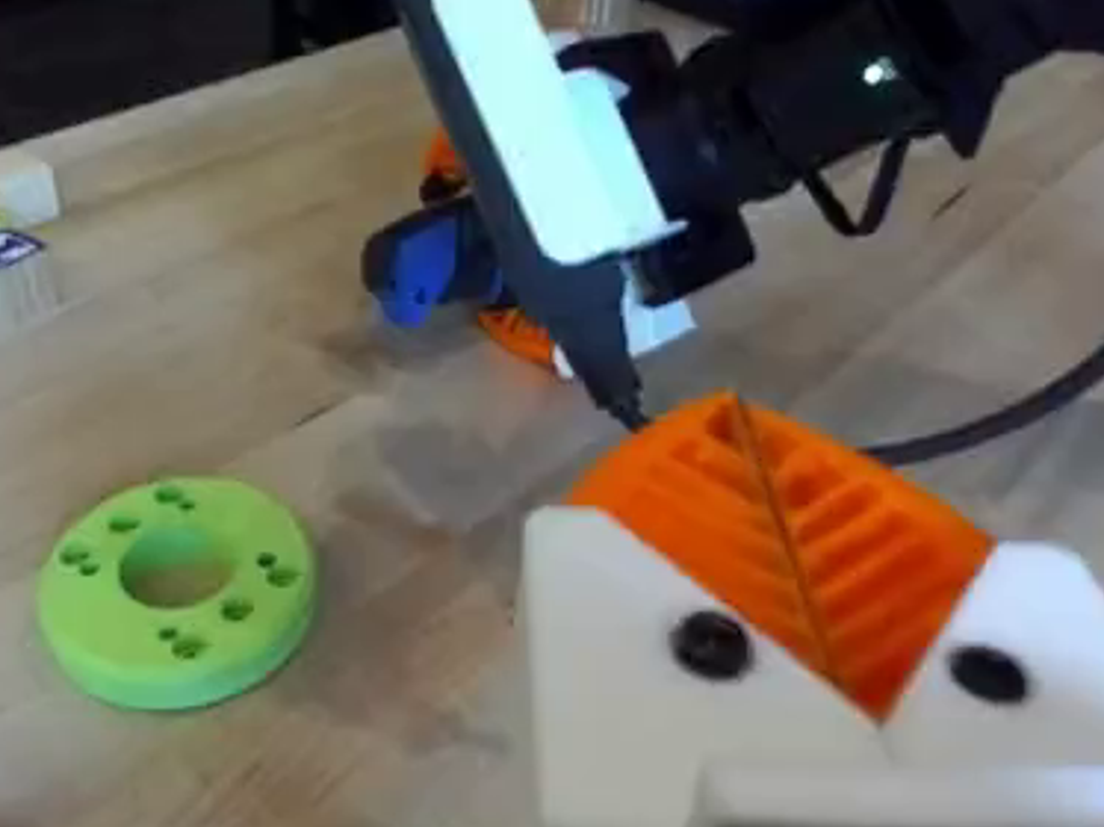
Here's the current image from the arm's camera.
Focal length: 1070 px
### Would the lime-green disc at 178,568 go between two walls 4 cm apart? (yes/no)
no

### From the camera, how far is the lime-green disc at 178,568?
37.8 cm

